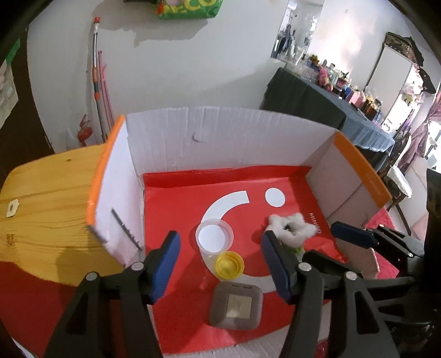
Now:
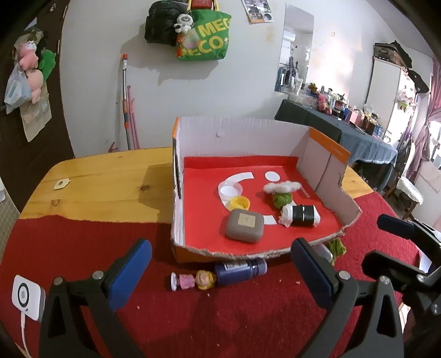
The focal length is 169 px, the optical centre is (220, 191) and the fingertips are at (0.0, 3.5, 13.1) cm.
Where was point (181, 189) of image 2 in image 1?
[136, 235]
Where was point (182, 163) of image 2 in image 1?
[140, 184]
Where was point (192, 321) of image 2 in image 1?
out of view
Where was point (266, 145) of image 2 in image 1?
[272, 151]
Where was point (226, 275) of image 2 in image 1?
out of view
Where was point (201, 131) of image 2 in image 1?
[168, 133]
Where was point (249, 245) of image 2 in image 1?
[239, 334]
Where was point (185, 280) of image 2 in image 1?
out of view
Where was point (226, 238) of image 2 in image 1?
[209, 326]
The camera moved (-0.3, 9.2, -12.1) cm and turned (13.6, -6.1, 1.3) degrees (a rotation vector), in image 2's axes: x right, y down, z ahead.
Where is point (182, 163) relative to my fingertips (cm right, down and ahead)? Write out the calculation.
Match in image 1: (140, 184)
Lens distortion: small
With the camera's turn undone = (140, 184) rotated by (-13.6, 6.1, -1.3) degrees = (160, 226)
Parallax in y = 226 − 163 = 63 px
Pixels from centre = 226 − 191 = 35 px
Depth = (focal length × move down − pixels from centre × move ahead) / parallax = (169 × 9.2 − 35 × (-12.1)) / 63 = (1554.8 − (-423.5)) / 63 = 1978.3 / 63 = 31.4 cm
Right of the camera ≈ -7.4 cm
Down from the camera ≈ -5.2 cm
From the fingertips = (right, down, depth) − fingertips = (-7.4, -5.2, 31.4) − (0.0, 3.5, 13.1) = (-7.4, -8.7, 18.3) cm
Between the fingers? no
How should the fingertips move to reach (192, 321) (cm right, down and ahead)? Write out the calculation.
Match in image 1: out of view, so can't triangulate
Depth by eye ≈ 13.4 cm
Right of the camera ≈ -2.9 cm
Down from the camera ≈ 13.5 cm
From the fingertips = (right, down, depth) − fingertips = (-2.9, 13.5, 13.4) − (0.0, 3.5, 13.1) = (-2.9, 10.0, 0.3) cm
Between the fingers? no
